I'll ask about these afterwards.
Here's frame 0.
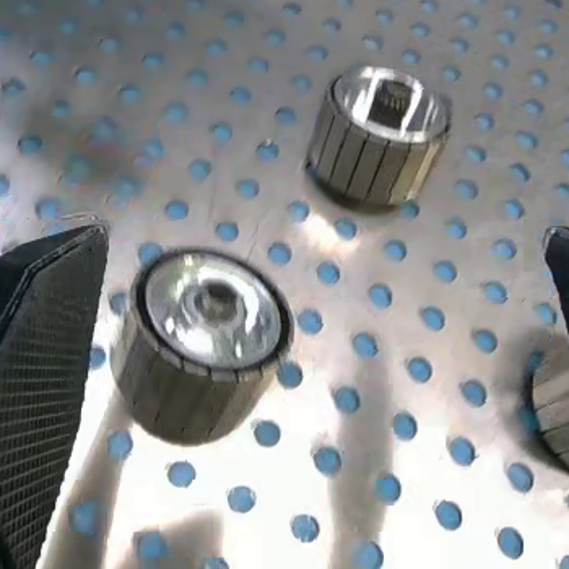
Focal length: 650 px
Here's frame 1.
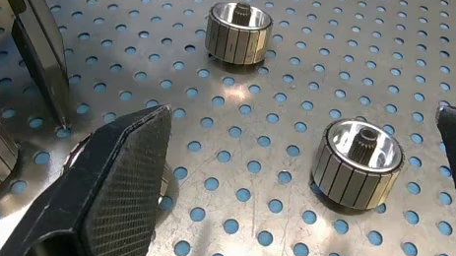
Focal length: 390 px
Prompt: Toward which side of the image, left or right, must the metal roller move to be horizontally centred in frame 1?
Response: Left

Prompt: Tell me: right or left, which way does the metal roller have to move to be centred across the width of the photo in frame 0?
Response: Left

